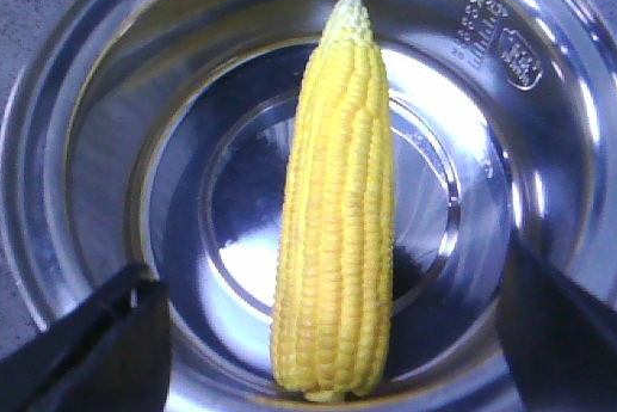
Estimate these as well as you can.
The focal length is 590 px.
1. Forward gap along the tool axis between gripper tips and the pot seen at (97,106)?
~5.4 inches
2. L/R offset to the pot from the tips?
3.8 inches to the left
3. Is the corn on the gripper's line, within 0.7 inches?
No
